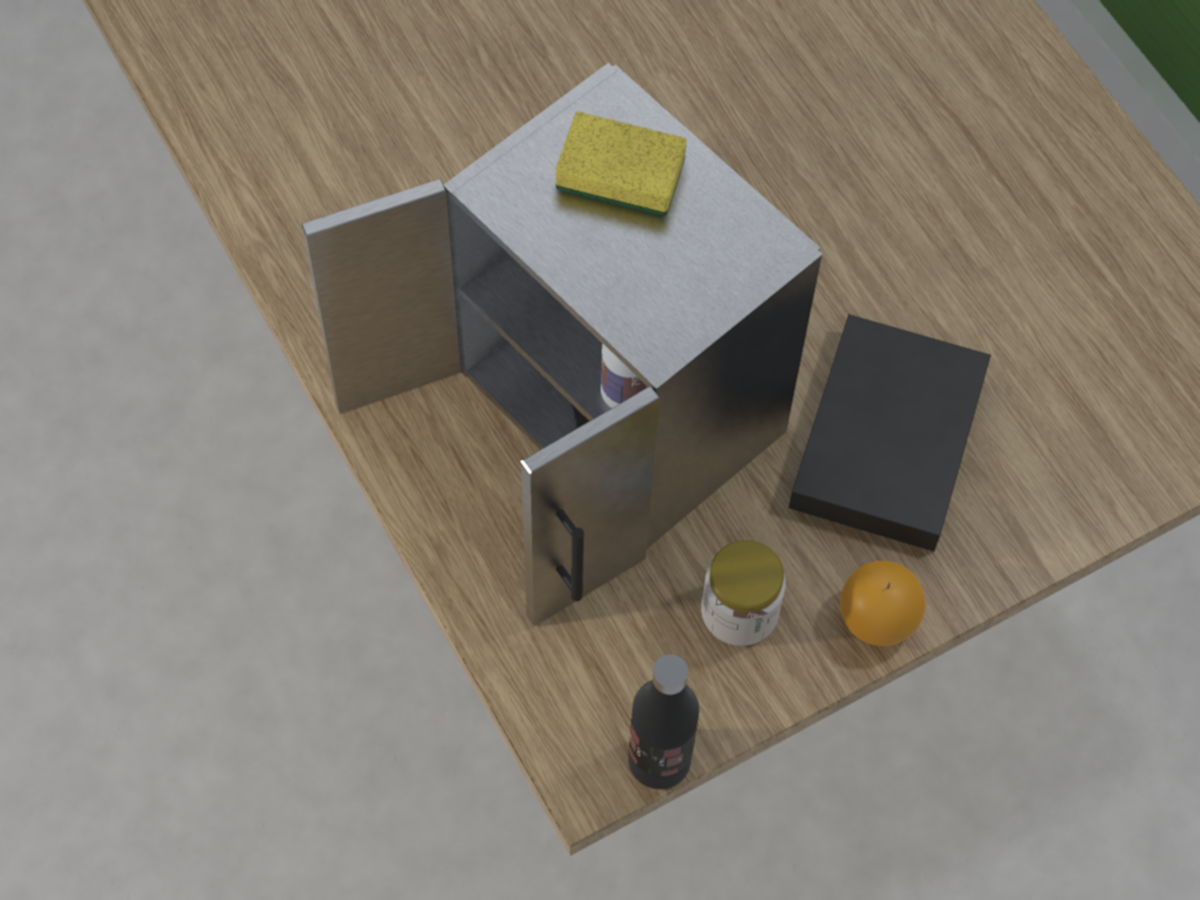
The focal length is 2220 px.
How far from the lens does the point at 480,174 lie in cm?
198.5

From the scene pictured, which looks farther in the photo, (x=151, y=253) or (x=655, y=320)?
(x=151, y=253)

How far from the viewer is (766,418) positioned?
217.7cm

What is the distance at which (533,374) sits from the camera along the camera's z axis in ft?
7.445

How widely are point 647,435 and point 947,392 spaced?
432mm

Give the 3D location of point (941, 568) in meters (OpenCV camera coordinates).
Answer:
(0.338, 0.117, 2.192)

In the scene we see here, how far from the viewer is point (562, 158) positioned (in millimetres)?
1957

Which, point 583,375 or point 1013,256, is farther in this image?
point 1013,256

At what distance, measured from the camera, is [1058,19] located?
3.393 meters

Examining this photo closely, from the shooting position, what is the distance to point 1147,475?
224.2 cm

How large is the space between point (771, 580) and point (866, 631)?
0.109 metres

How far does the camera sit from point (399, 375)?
87.95 inches

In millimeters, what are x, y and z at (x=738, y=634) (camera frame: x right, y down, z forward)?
(132, 176, 2120)

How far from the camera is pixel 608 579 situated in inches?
85.51

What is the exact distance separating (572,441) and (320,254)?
1.010ft

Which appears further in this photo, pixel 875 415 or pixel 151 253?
pixel 151 253

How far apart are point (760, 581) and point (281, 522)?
1.300 m

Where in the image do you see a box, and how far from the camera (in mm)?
(890, 432), 2215 mm

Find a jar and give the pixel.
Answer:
(743, 593)
